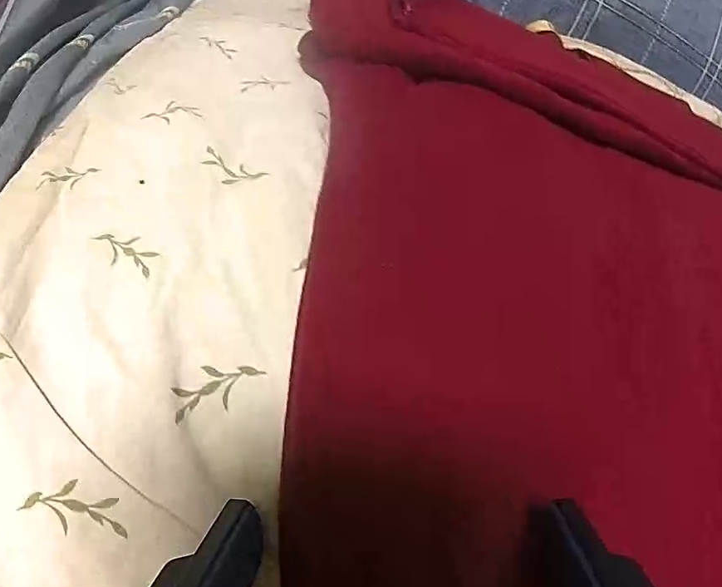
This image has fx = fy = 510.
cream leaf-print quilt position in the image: (121, 306)
